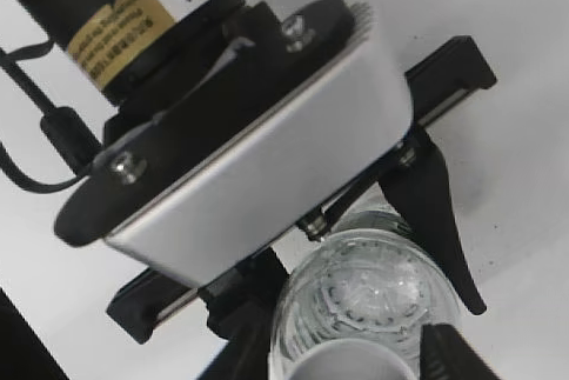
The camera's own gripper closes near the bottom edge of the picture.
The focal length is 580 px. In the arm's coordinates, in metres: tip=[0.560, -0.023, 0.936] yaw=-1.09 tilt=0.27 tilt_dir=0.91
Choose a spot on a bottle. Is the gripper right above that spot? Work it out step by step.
Bottle: pixel (356, 304)
Going straight down, the gripper lands at: (347, 368)
Offset right in the image ≈ -0.002 m
Offset up in the image ≈ 0.000 m
Image right, in the arm's axes = (cos(yaw), sin(yaw)) = (cos(-1.09), sin(-1.09)) = (0.462, -0.887)
Image up, in the arm's axes = (-sin(yaw), cos(yaw)) = (0.887, 0.462)
Move = offset right × image right + offset up × image up = -0.002 × (0.462, -0.887) + 0.000 × (0.887, 0.462) = (-0.001, 0.002) m
New position = tip + move = (0.560, -0.023) + (-0.001, 0.002) = (0.559, -0.021) m
Length of the move = √((-0.001)² + 0.002²) = 0.002 m
Lined up (within 0.02 m)? 0.002 < 0.02, so yes
